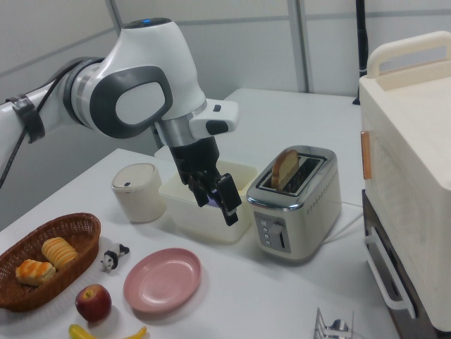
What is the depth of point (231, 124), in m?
0.63
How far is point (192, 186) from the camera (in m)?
0.75
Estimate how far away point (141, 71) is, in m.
0.56
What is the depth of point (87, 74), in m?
0.57
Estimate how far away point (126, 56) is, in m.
0.56
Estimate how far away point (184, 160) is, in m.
0.67
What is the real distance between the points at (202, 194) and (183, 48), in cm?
29.2
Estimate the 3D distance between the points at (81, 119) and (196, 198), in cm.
27.4
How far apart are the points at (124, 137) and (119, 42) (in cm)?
12.6
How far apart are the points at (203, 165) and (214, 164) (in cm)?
2.1
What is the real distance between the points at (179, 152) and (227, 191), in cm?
9.7
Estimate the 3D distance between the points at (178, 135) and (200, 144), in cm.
4.1
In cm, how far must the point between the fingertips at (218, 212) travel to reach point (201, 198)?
4.7
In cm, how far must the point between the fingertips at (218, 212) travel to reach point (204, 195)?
4.7
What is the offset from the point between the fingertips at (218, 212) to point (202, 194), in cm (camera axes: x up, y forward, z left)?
3.2, 2.3, 2.9
